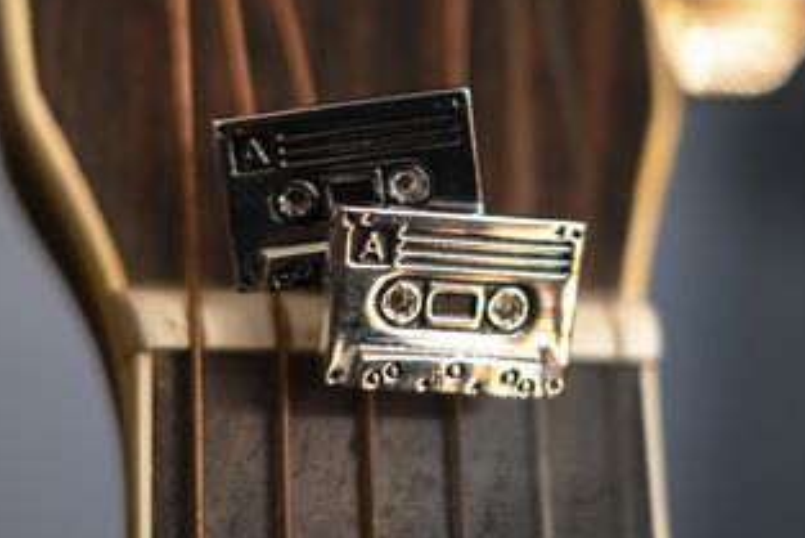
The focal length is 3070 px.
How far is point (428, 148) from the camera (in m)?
0.219
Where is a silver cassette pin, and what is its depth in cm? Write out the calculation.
Location: (338, 176)
Edge pixels: (230, 220), (471, 122)
Span in pixels = sqrt((471 - 230)^2 + (220 - 122)^2) = 260 px
Actual span ≈ 1.9 cm
Depth = focal length * actual span / span in pixels = 3070 * 1.9 / 260 = 22.4 cm
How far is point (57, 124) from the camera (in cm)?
24.2
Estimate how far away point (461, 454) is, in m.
0.233
